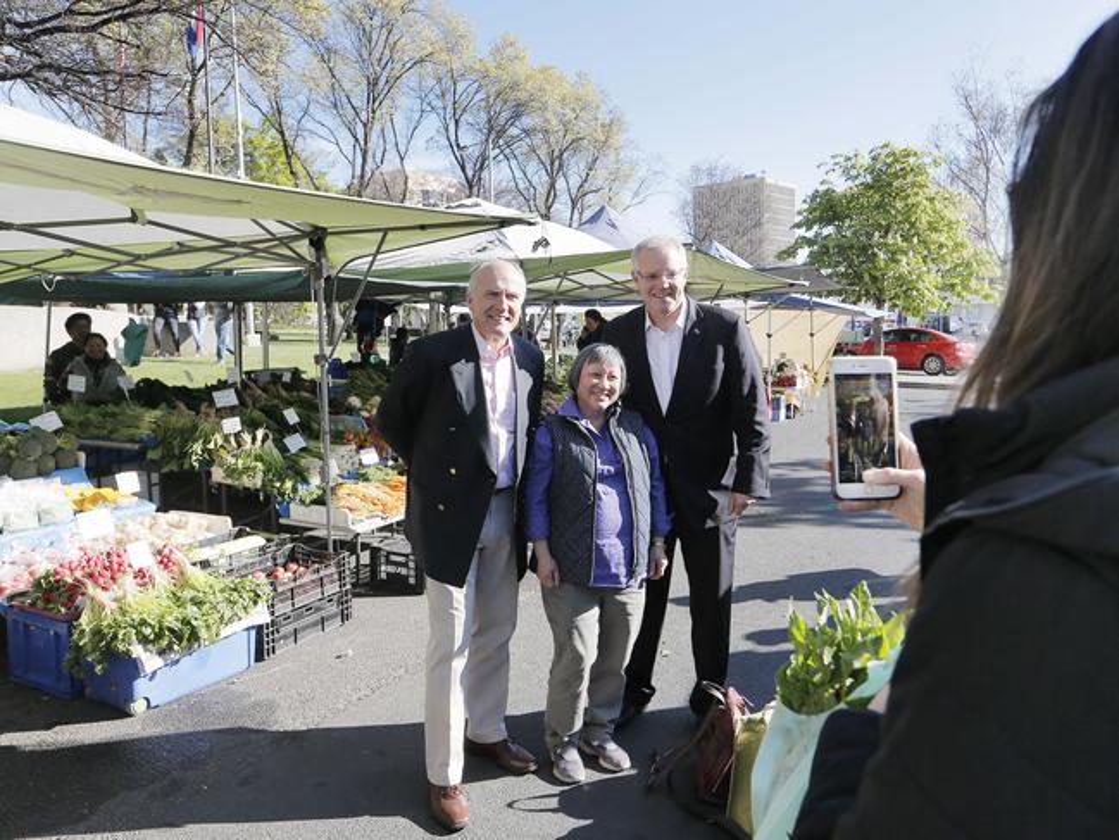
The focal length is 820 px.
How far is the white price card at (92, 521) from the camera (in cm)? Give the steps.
Edges: (75, 523), (114, 523)
Real size ~ 23.4 cm
Size in the image = 114 - 75 = 39 px
Depth = focal length * real size / size in the image = 820 * 23.4 / 39 = 492.0 cm
